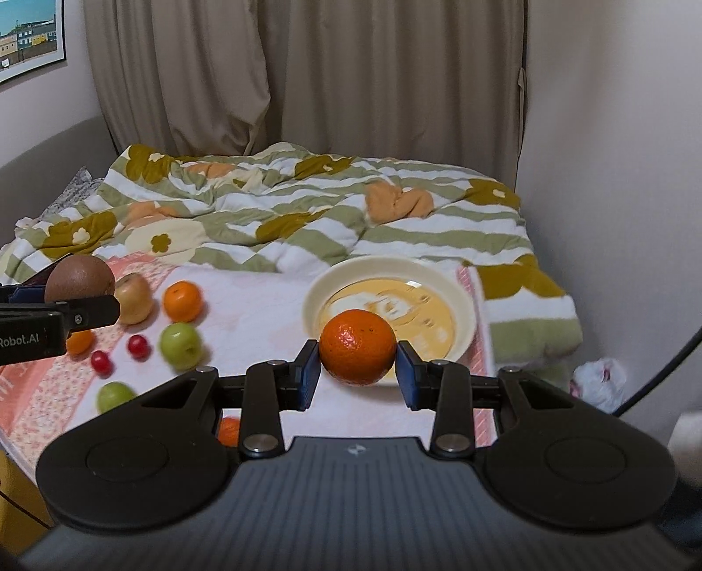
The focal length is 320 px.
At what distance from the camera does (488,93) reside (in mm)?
1189

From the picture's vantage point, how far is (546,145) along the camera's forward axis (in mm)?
957

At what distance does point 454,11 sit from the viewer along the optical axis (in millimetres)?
987

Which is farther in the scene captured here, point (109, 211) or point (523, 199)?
point (523, 199)

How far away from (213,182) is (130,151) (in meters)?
0.48

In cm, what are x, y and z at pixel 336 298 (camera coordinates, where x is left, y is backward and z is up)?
(2.4, -41.6, -3.6)

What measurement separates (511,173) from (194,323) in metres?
1.36

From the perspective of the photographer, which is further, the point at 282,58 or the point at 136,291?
the point at 282,58

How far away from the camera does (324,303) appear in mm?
407

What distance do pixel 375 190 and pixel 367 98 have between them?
61.3 cm

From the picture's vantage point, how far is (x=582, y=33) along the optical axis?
0.57 meters

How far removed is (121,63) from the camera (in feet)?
3.67

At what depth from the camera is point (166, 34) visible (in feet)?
3.39

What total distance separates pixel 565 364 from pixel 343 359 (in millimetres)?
642

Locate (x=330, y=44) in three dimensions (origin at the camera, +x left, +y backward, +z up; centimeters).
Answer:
(10.6, -116.3, 97.1)

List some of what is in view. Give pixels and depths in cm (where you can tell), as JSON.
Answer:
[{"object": "cream bowl", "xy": [461, 299], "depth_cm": 38.0}, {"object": "yellow apple", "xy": [133, 299], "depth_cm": 35.9}, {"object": "orange mandarin", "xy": [358, 346], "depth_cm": 12.8}, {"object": "striped flowered blanket", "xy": [306, 219]}]

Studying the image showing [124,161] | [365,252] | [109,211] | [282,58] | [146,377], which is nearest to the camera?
[146,377]

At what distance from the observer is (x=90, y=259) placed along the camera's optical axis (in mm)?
157
